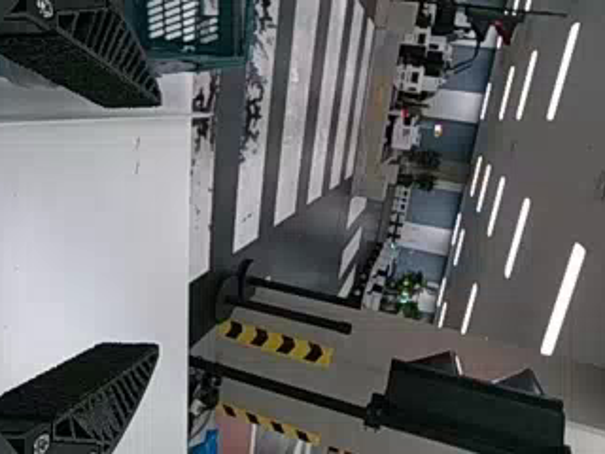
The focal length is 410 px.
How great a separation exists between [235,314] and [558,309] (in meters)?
3.13

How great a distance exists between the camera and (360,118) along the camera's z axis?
6236 millimetres

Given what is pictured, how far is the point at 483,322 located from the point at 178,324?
7.35 meters

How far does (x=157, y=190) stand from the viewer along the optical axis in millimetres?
666

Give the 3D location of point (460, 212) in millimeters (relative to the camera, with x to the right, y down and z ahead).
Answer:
(4896, -442, 12571)

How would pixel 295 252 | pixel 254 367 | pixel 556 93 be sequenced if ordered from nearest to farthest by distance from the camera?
pixel 254 367, pixel 295 252, pixel 556 93

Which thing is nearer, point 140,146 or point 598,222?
point 140,146

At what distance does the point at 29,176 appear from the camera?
448mm

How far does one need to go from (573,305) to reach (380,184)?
357.4cm

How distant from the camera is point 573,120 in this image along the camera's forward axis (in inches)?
185.76

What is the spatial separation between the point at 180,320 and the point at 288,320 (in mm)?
2107

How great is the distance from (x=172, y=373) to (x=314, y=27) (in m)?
3.34

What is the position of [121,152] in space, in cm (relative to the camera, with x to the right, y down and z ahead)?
(-24.9, -10.3, 57.1)

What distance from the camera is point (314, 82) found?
148.56 inches

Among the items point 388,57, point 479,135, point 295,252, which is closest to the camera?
point 295,252

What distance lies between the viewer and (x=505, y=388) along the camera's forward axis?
1695 millimetres

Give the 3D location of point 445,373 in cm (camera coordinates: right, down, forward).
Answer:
(62.0, 63.8, 176.2)

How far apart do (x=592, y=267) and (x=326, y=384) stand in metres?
2.57

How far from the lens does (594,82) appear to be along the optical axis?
169.43 inches

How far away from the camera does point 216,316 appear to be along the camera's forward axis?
2706mm

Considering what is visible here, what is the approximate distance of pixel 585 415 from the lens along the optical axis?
229.1cm

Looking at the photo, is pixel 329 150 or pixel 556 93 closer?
pixel 329 150

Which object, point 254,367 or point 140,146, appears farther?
point 254,367
